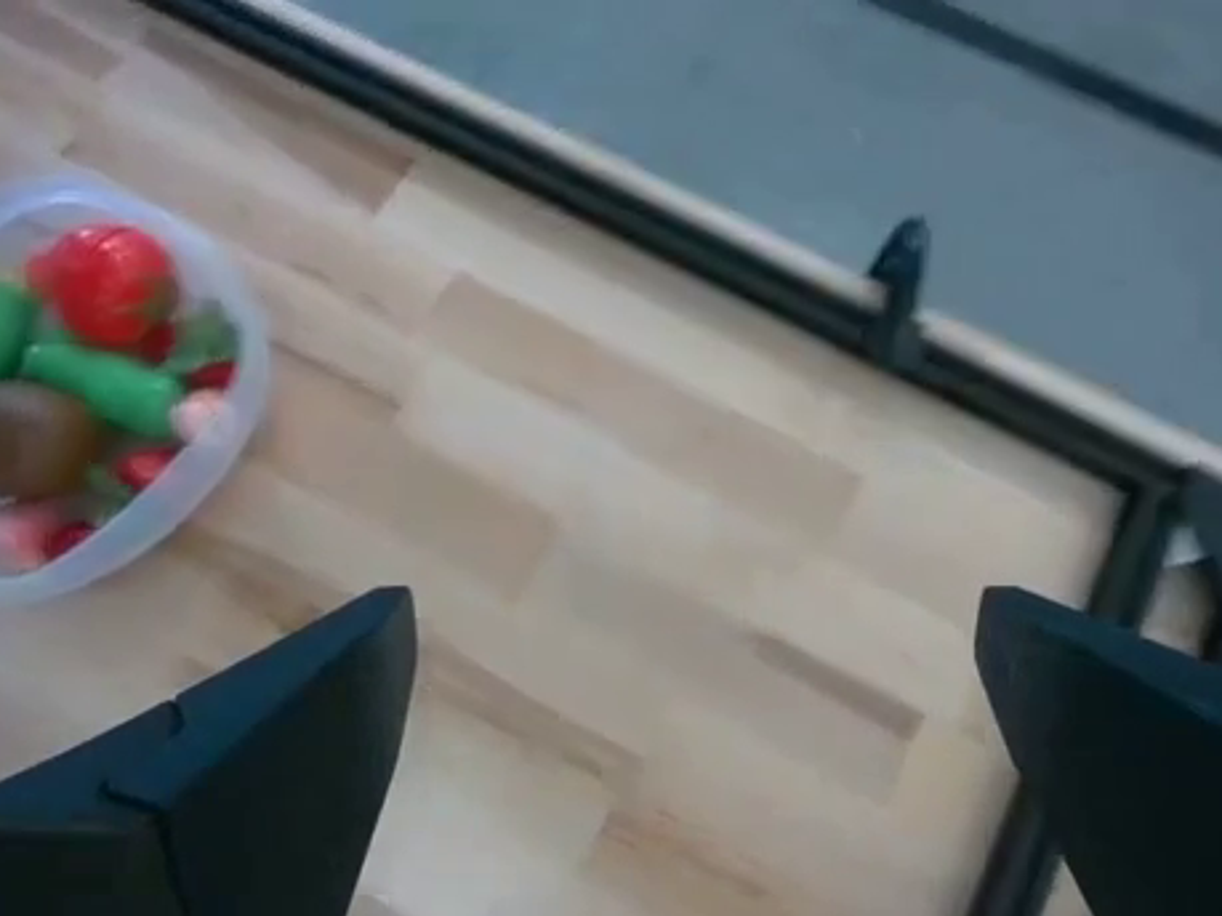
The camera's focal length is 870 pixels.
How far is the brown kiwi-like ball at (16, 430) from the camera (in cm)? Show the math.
True size ≈ 4.8 cm
Opposite edges: (1, 493), (28, 382)
Size in pixels = √((28 − 1)² + (493 − 382)²) = 114 px
Distance = focal length × true size / size in pixels = 870 × 4.8 / 114 = 36.6 cm
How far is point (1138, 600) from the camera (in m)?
0.38
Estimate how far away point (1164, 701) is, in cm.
7.6
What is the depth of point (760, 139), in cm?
141.5
